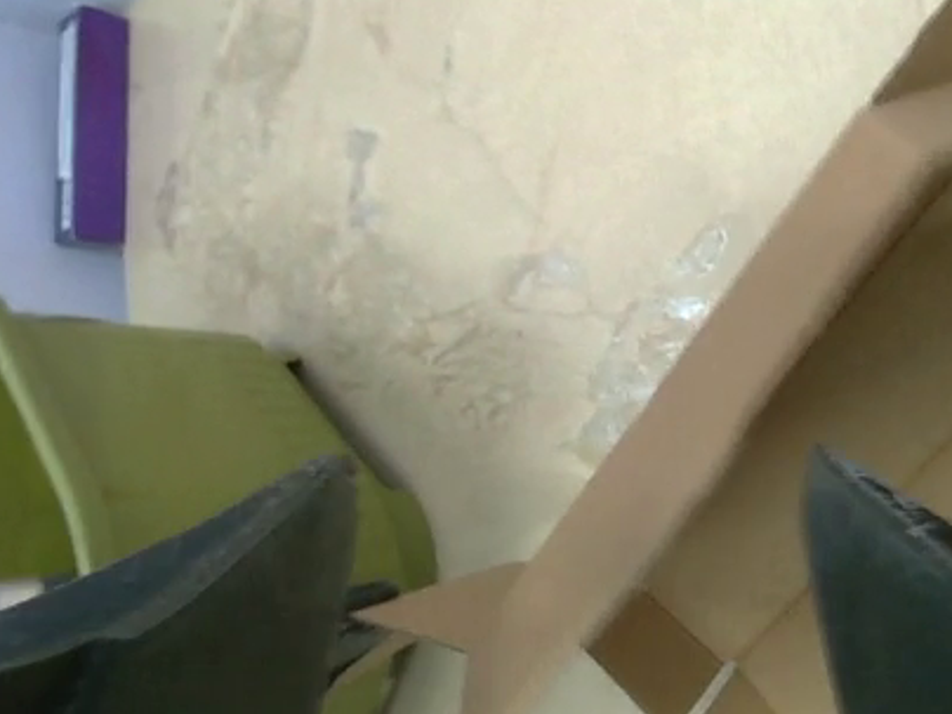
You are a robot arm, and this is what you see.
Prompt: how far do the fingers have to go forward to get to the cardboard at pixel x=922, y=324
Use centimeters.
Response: Around 10.8 centimeters.

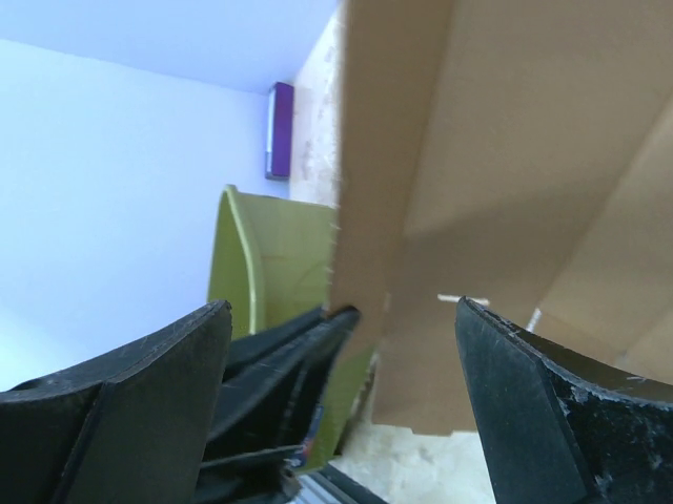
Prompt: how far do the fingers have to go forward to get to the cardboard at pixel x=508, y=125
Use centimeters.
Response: Around 7.5 centimeters.

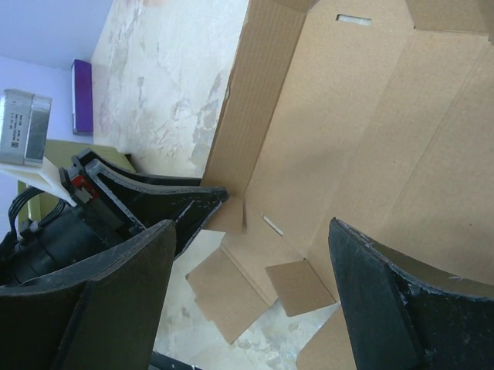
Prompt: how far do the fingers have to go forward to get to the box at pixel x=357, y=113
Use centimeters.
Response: Around 9.4 centimeters.

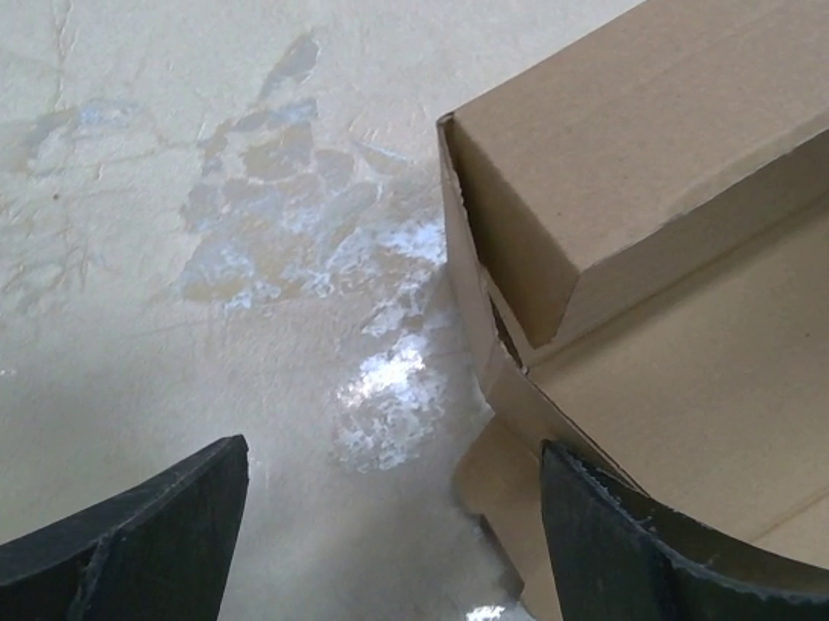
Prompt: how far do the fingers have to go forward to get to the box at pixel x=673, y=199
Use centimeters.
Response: Around 1.7 centimeters.

